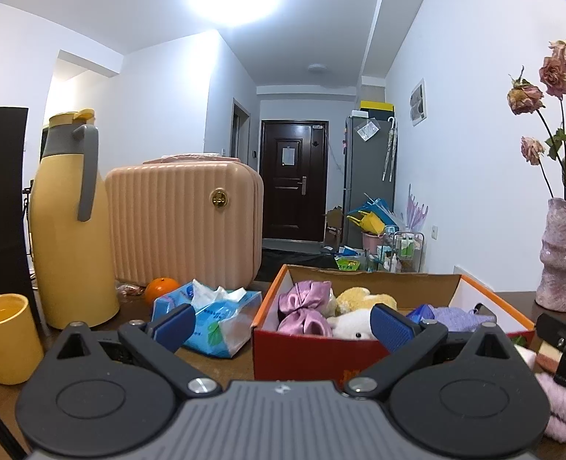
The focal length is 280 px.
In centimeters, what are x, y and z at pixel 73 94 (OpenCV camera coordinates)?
(-299.5, -197.6, 271.7)

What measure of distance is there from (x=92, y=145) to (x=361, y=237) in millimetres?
2871

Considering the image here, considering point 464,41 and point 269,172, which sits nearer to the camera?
point 464,41

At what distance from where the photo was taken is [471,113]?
1.107 meters

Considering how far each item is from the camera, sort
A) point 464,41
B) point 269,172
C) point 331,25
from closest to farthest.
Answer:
point 464,41 < point 331,25 < point 269,172

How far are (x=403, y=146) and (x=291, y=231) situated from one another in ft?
8.911

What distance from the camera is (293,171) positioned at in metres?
4.679

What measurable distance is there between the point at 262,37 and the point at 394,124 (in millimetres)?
1827

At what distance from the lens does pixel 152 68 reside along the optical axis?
2541 millimetres

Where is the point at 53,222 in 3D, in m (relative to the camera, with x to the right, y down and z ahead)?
(-0.298, -0.013, 0.263)

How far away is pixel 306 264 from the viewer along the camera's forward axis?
48.82 inches

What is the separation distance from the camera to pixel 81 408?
0.122 feet

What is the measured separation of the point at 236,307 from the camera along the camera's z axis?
322 mm

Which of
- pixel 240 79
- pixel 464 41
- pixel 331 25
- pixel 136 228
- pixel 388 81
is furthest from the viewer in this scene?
pixel 240 79

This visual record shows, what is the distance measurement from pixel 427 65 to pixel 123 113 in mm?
3170

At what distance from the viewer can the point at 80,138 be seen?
28.1 cm

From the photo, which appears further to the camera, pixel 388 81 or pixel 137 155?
pixel 388 81

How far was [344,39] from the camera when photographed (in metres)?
2.545

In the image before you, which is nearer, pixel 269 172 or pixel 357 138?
pixel 357 138

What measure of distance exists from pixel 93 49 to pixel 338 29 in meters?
2.789

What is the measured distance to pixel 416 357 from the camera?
0.216ft

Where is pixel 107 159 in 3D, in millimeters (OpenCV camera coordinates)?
(-2116, -871, 2745)

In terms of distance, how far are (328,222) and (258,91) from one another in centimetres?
252.8
